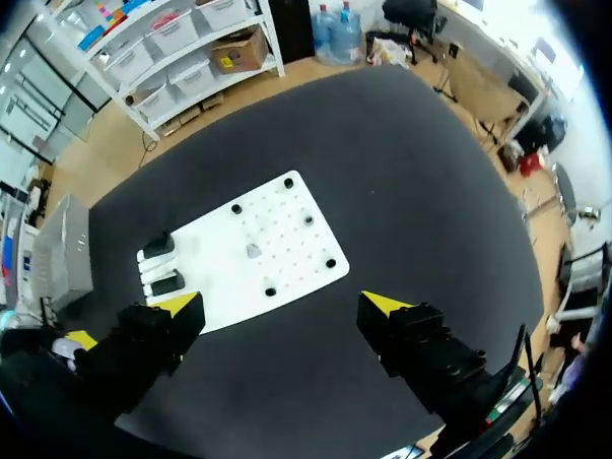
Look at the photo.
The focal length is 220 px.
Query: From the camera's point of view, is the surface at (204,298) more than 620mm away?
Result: No.
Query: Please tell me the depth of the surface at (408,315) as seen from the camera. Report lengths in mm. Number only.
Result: 71
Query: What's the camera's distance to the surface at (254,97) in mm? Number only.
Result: 1327
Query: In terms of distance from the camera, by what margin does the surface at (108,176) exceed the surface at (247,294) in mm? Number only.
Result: 1030
